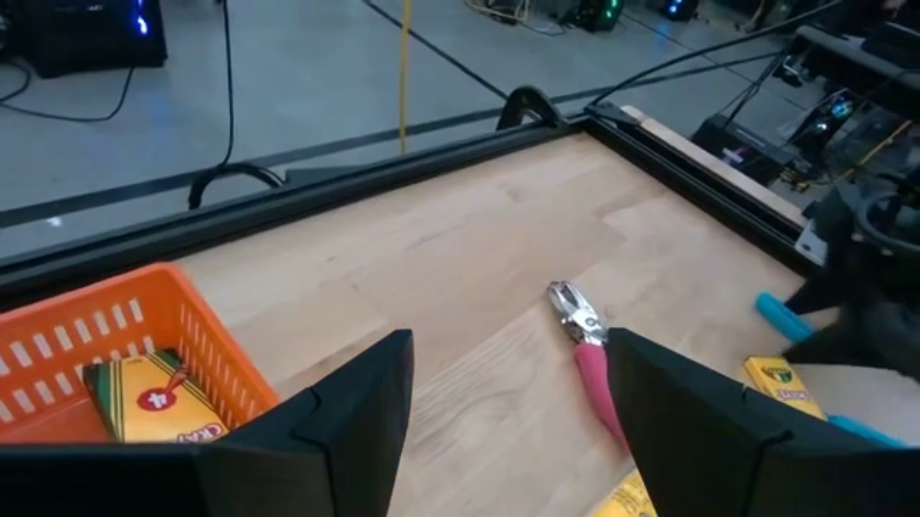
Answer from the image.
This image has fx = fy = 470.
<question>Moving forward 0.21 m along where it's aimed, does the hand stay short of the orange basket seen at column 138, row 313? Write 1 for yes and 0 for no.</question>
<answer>0</answer>
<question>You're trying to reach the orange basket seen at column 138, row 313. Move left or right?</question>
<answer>left</answer>
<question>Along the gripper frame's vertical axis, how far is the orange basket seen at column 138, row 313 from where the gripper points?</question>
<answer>0.042 m down</answer>
